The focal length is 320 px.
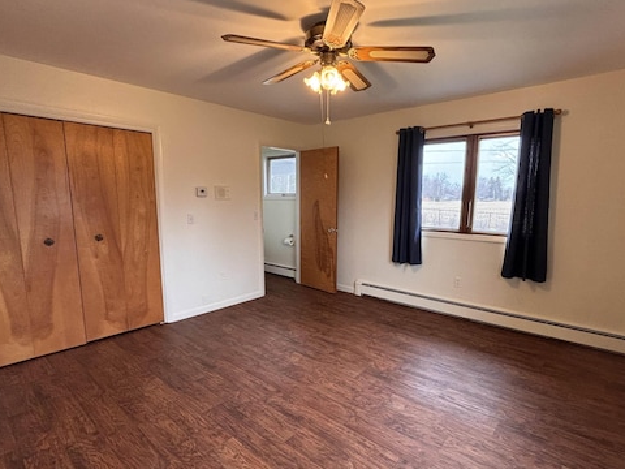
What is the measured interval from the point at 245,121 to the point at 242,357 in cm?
272

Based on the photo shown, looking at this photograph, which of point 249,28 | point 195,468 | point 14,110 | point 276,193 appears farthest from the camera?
point 276,193

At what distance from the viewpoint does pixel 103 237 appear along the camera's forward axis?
3.08 m

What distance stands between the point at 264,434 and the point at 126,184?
8.42 feet

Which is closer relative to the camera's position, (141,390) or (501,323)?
(141,390)

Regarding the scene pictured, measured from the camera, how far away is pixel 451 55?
7.73 feet

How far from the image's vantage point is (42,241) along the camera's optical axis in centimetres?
276

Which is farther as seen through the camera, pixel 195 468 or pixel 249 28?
pixel 249 28

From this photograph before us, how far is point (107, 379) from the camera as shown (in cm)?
242

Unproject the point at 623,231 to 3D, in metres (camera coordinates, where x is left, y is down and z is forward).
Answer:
(-2.60, -0.02, 2.59)

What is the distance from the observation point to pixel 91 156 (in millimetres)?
2970

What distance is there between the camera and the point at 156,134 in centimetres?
331

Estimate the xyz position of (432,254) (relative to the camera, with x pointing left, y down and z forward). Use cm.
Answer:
(-142, 25, 371)

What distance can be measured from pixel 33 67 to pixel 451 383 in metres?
3.96

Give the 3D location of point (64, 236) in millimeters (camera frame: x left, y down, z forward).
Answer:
(2092, 29, 2866)

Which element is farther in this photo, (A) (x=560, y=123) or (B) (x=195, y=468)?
(A) (x=560, y=123)

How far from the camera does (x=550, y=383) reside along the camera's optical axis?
2.25 m

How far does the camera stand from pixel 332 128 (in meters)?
4.61

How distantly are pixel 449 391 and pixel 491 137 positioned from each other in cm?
249

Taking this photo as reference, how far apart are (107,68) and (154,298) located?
6.92 ft

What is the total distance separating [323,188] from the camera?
177 inches

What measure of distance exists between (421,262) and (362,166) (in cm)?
147

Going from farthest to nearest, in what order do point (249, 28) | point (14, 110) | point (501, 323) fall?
point (501, 323)
point (14, 110)
point (249, 28)
